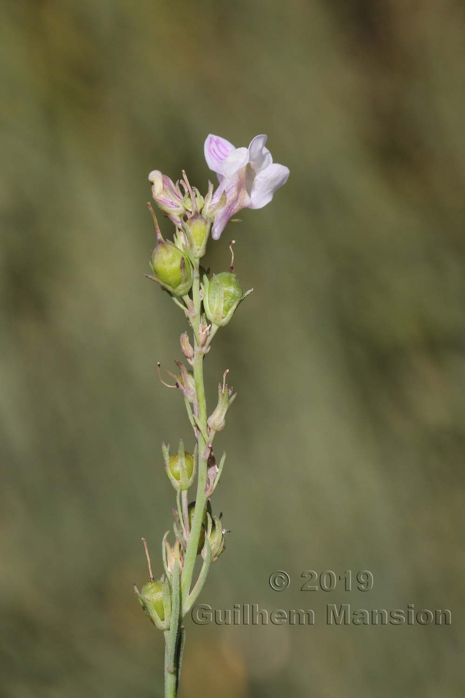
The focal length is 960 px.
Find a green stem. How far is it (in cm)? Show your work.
Location: (200, 444)
Endpoints: (186, 600), (197, 262)
Size in pixels = sqrt((197 - 186)**2 + (600 - 262)**2) = 338 px
Real size ~ 3.4 cm
Depth = focal length * real size / size in pixels = 960 * 3.4 / 338 = 9.7 cm
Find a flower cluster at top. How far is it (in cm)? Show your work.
Location: (210, 213)
Endpoints: (169, 291), (257, 135)
Size in pixels = sqrt((257 - 169)**2 + (291 - 135)**2) = 179 px
Real size ~ 1.9 cm
Depth = focal length * real size / size in pixels = 960 * 1.9 / 179 = 10.2 cm
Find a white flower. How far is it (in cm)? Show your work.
Location: (242, 176)
Endpoints: (217, 238), (256, 135)
Size in pixels = sqrt((256 - 217)**2 + (238 - 135)**2) = 110 px
Real size ~ 1.2 cm
Depth = focal length * real size / size in pixels = 960 * 1.2 / 110 = 10.5 cm
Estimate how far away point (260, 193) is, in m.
0.105
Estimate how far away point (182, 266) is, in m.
0.096
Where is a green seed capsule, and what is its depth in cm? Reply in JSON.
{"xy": [222, 297], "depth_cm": 9.7}
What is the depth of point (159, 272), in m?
0.096
